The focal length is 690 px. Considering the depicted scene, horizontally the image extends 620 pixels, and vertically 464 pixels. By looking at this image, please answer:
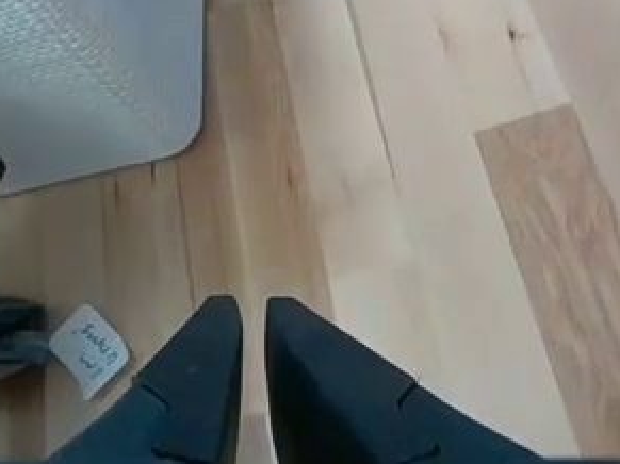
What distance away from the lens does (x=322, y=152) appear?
38.7 cm

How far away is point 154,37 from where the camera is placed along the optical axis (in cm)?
38.0

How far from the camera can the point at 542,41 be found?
1.221ft

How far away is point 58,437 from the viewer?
14.63 inches

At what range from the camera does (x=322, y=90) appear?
402 millimetres

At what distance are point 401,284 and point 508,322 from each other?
5.0 cm

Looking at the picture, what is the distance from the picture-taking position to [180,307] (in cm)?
37.9

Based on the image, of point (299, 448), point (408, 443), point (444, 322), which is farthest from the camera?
point (444, 322)

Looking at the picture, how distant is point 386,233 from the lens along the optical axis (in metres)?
0.360

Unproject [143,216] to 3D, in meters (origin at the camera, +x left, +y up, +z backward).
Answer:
(0.101, 0.010, -0.408)

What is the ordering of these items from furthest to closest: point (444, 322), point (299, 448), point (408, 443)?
point (444, 322) > point (299, 448) > point (408, 443)

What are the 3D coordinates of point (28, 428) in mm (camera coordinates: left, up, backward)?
(161, -114, -378)

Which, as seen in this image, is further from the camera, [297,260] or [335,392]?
[297,260]

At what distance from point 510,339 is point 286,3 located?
241 mm

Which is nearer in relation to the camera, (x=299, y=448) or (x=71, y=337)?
(x=299, y=448)

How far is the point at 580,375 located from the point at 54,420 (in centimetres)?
26.8

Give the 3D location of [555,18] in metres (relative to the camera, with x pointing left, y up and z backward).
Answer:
(-0.123, 0.110, -0.375)

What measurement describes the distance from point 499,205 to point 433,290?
0.170 feet

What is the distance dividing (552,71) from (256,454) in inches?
9.43

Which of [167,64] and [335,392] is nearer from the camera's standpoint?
[335,392]

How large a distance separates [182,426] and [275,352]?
0.030 meters

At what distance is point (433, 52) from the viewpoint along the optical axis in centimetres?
38.9

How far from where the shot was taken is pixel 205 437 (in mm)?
63
